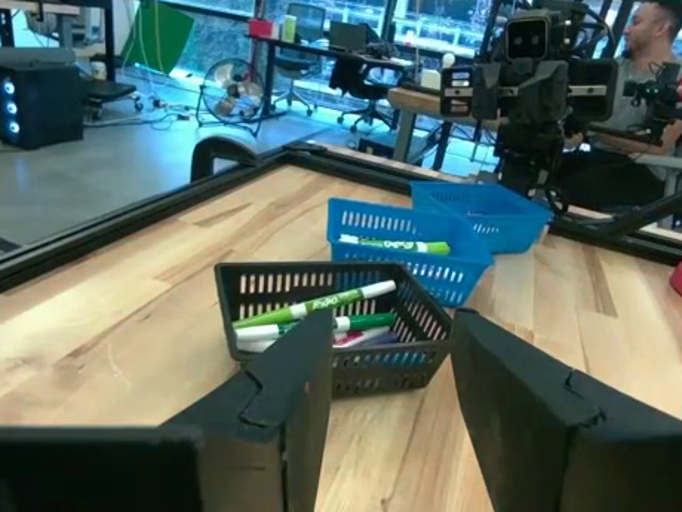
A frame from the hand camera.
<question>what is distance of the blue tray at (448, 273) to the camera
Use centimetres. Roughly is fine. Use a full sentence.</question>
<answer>The blue tray at (448, 273) appears at a camera distance of 44 cm.</answer>
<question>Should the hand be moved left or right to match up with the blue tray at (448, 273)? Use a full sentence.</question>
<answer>To grasp the blue tray at (448, 273), the jaws have to slide right.</answer>
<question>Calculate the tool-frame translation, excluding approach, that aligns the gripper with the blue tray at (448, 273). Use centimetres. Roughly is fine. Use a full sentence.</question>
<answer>The sideways and vertical offset from the gripper's axis to the blue tray at (448, 273) is 8 cm to the right and 11 cm down.</answer>
